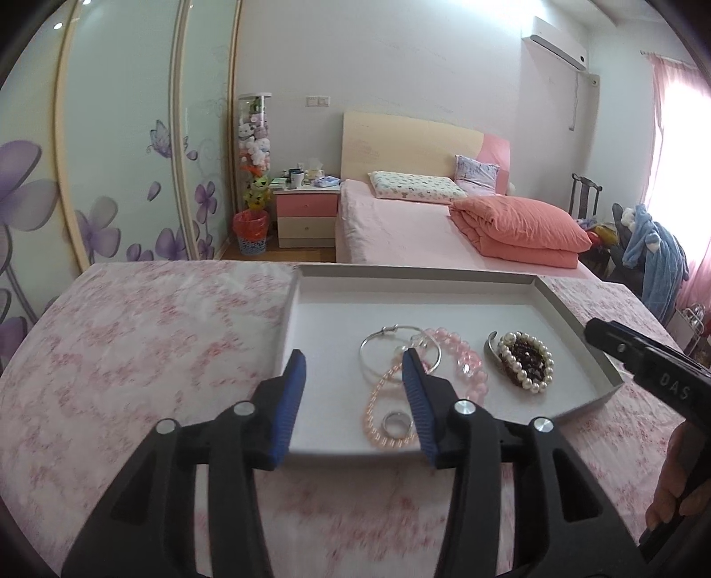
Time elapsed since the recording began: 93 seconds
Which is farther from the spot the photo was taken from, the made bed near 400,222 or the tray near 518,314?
That's the made bed.
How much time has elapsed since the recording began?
93 seconds
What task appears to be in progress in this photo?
A gripper appears to be positioned to pick up or sort pieces of jewellery.
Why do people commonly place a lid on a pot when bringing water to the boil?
A lid retains heat, so the water boils more quickly.
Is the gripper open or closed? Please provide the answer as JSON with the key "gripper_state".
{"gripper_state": "open"}
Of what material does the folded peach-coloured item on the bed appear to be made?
It appears to be made of soft fabric.
